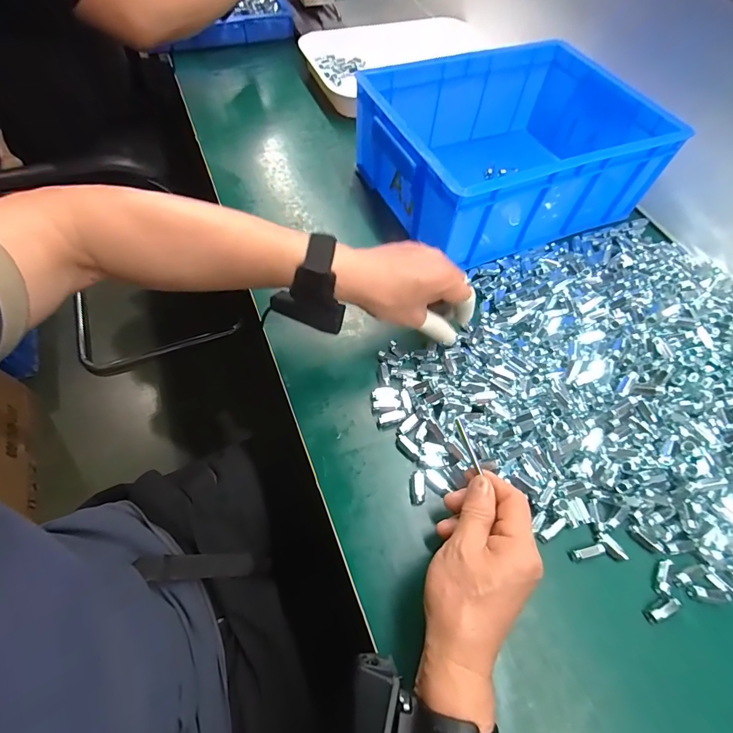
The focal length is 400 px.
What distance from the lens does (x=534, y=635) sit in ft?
1.045

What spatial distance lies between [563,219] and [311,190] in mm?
347

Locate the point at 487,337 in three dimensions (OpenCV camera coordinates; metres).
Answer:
(0.133, -0.032, 0.444)

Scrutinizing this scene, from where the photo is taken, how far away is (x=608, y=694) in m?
0.304

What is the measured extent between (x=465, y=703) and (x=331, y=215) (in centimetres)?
53.3

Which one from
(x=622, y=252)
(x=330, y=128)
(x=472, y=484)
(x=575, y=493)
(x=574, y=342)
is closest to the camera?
(x=472, y=484)

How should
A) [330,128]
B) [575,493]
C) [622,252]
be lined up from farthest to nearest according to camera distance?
[330,128] → [622,252] → [575,493]

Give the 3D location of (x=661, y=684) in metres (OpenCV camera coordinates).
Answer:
(0.236, 0.254, 0.322)

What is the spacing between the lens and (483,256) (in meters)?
0.512

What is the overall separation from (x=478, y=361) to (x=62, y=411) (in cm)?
128.8

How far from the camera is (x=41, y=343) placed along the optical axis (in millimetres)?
1233

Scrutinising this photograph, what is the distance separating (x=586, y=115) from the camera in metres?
0.593

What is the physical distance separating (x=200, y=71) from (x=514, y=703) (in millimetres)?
1027

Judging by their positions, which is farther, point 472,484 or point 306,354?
point 306,354

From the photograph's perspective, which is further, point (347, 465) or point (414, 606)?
point (347, 465)

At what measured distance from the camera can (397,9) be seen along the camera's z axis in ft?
2.977

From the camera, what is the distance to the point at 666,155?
0.492 m

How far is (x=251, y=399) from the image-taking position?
1.249 metres

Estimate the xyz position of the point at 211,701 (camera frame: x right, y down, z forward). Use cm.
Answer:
(-14.7, 31.7, 38.1)

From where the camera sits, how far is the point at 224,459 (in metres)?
0.544

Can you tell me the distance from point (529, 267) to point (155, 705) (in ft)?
1.843

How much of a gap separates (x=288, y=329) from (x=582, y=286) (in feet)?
1.139

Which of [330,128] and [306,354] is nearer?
[306,354]
